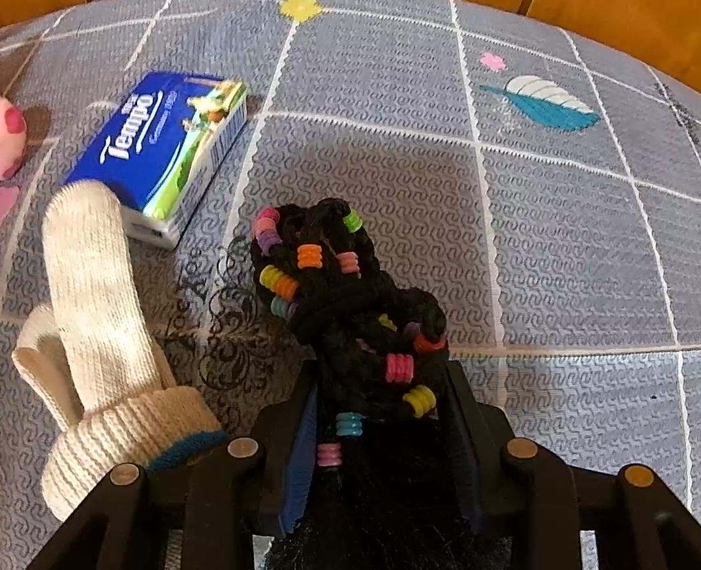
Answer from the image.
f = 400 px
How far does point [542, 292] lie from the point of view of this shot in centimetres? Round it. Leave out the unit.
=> 15
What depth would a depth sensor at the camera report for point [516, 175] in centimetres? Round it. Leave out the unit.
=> 18
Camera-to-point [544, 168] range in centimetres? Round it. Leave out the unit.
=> 18
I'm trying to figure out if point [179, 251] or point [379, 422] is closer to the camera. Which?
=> point [379, 422]
